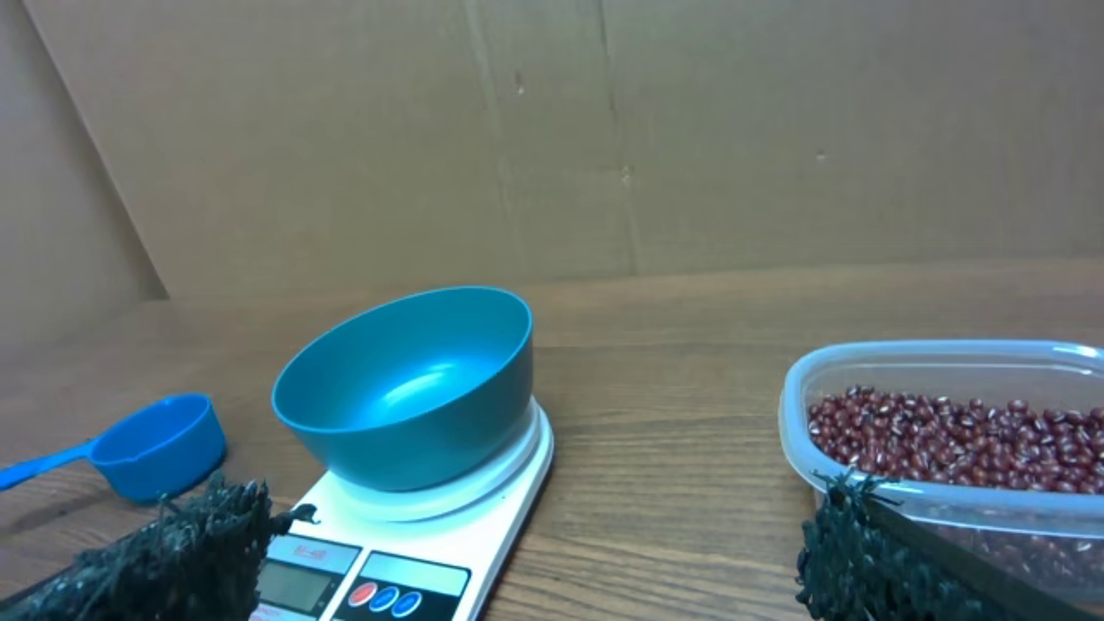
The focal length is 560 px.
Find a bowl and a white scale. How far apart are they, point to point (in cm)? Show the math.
Bowl: at (401, 395), depth ≈ 41.9 cm
White scale: at (401, 554), depth ≈ 30.9 cm
Gap across the image ≈ 7.6 cm
Depth gap = 41.9 - 30.9 = 11.0 cm
Distance = sqrt(gap across the image^2 + depth gap^2) = sqrt(7.6^2 + 11.0^2) = 13.4 cm
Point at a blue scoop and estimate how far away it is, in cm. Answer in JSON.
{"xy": [159, 451], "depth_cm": 41.4}
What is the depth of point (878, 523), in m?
0.079
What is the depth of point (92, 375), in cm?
70.8
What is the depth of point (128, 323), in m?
0.878
